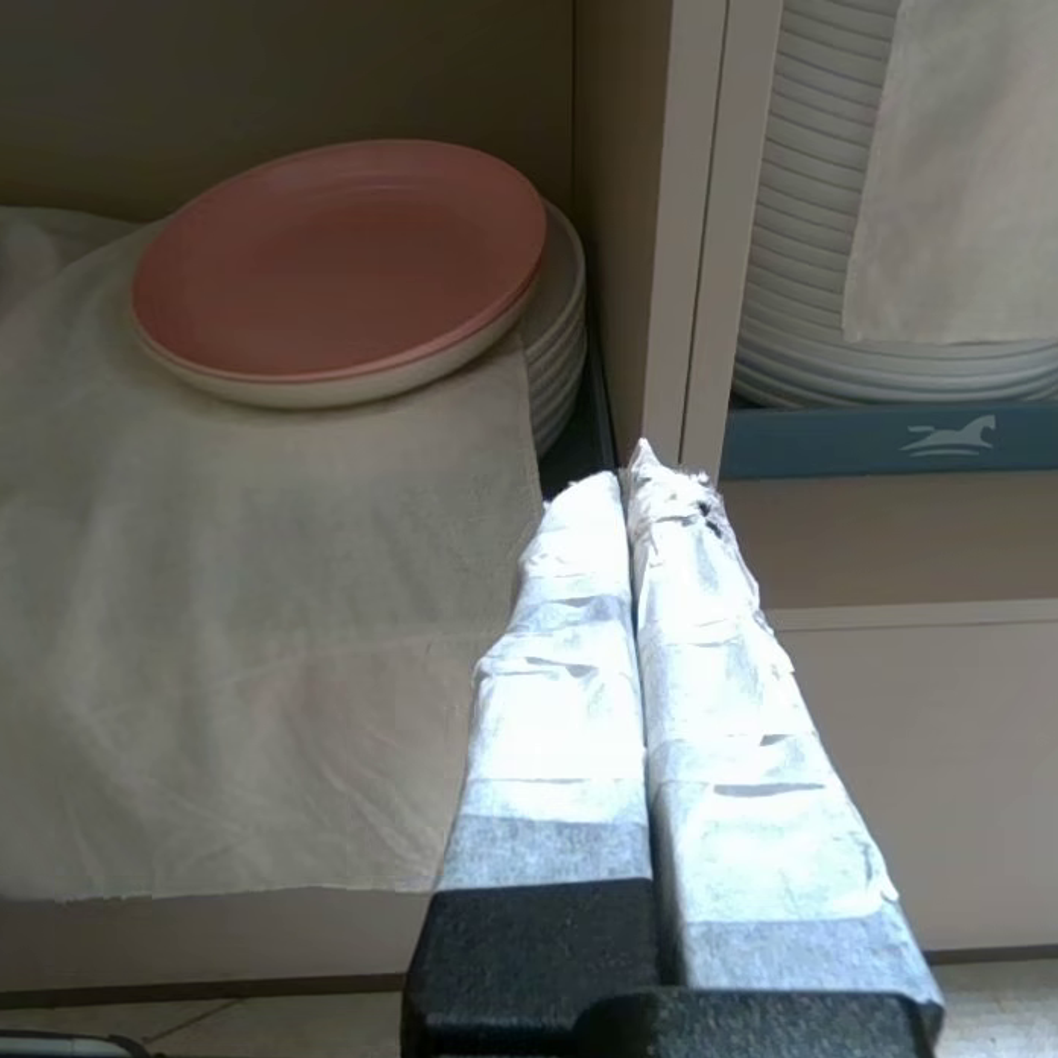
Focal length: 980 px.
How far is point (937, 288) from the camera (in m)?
0.402
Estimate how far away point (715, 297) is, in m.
0.303
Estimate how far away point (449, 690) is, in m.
0.415
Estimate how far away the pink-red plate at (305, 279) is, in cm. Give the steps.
Physical size ≈ 17.9 cm
Endpoints: (132, 306), (542, 243)
Apparent size = sqrt((542 - 132)^2 + (306 - 243)^2) = 415 px
Depth = focal length * physical size / apparent size = 980 * 17.9 / 415 = 42.3 cm
